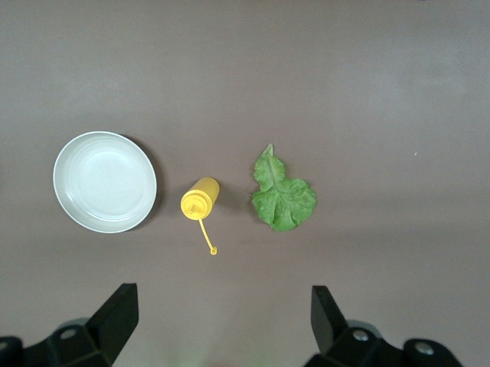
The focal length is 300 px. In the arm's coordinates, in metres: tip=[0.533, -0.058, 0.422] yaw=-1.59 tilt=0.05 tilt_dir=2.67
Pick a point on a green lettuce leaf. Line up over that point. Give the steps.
Green lettuce leaf: at (282, 195)
Spot straight below the gripper: (243, 180)
Offset right in the image ≈ 0.075 m
Offset up in the image ≈ -0.027 m
Image right, in the arm's axes = (cos(yaw), sin(yaw)) = (cos(-1.59), sin(-1.59)) = (-0.019, -1.000)
Image up, in the arm's axes = (-sin(yaw), cos(yaw)) = (1.000, -0.019)
Move = offset right · image right + offset up · image up = 0.075 · (-0.019, -1.000) + (-0.027) · (1.000, -0.019) = (-0.028, -0.074) m
Target = tip + move = (0.533, -0.058) + (-0.028, -0.074) = (0.505, -0.132) m
Distance to move = √((-0.028)² + (-0.074)²) = 0.079 m
Lined up before moving (within 0.02 m)? 0.079 ≥ 0.02, so no
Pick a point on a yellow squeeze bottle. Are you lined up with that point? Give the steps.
Yellow squeeze bottle: at (201, 198)
Spot straight below the gripper: (243, 180)
Offset right in the image ≈ -0.059 m
Offset up in the image ≈ -0.003 m
Image right, in the arm's axes = (cos(yaw), sin(yaw)) = (cos(-1.59), sin(-1.59)) = (-0.019, -1.000)
Image up, in the arm's axes = (-sin(yaw), cos(yaw)) = (1.000, -0.019)
Move = offset right · image right + offset up · image up = -0.059 · (-0.019, -1.000) + (-0.003) · (1.000, -0.019) = (-0.002, 0.059) m
Target = tip + move = (0.533, -0.058) + (-0.002, 0.059) = (0.531, 0.001) m
Distance to move = √((-0.002)² + 0.059²) = 0.059 m
Lined up (within 0.02 m)? 0.059 ≥ 0.02, so no
